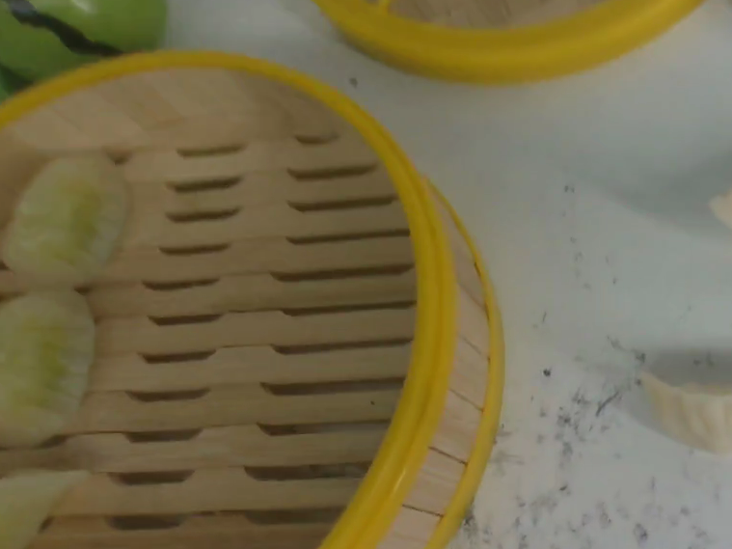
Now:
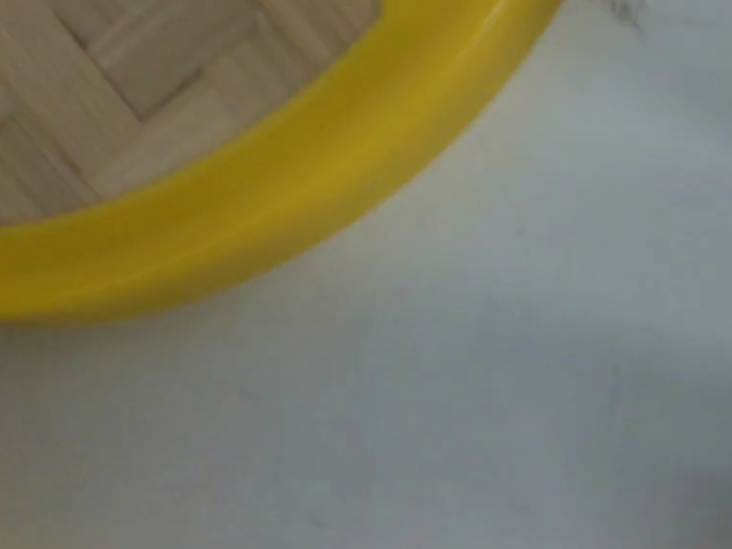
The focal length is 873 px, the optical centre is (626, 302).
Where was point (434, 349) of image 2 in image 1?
[630, 114]
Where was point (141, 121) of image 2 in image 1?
[541, 0]
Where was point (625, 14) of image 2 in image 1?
out of view
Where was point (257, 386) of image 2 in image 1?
[550, 119]
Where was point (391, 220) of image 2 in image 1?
[621, 65]
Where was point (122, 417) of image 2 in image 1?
[486, 124]
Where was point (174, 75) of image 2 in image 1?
out of view
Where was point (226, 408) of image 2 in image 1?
[534, 126]
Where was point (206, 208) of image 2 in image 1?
[560, 35]
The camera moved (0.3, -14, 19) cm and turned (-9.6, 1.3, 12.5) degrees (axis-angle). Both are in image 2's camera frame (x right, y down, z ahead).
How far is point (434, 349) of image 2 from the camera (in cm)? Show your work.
Same point in image 1: (630, 114)
Lens distortion: small
Corrected for the turn = (630, 114) rotated by (9.6, -1.3, -12.5) degrees = (551, -39)
Shift in y = -39 - 349 = -388 px
Pixels from centre = -39 - 302 = -341 px
Depth = (focal length × move down - pixels from centre × move ahead) / shift = (873 × (-14) - (-341) × 19) / (-388) = (-12222 - (-6479)) / (-388) = -5743 / (-388) = 14.8 cm
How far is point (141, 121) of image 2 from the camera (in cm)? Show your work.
Same point in image 1: (541, 0)
Lens distortion: small
Corrected for the turn = (541, 0) rotated by (9.6, -1.3, -12.5) degrees = (429, -145)
Shift in x = 429 - 141 = 288 px
Pixels from centre = 429 - 626 = -197 px
Depth = (focal length × move right - pixels from centre × move ahead) / shift = (873 × 0.3 - (-197) × 19) / 288 = (261.9 - (-3743)) / 288 = 4004.9 / 288 = 13.9 cm
